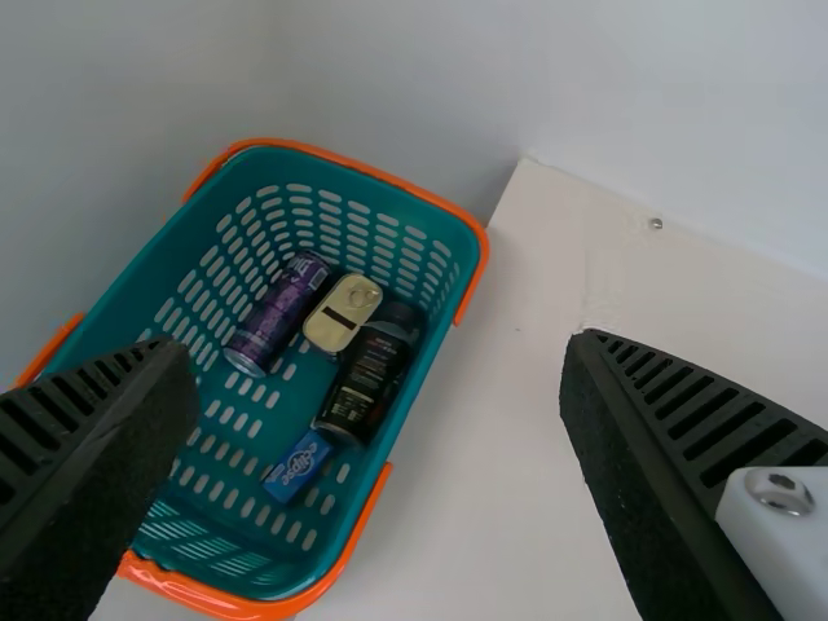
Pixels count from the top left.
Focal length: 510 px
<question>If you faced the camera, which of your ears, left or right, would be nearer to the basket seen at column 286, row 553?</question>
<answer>right</answer>
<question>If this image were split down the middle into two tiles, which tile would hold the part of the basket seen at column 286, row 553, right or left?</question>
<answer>left</answer>
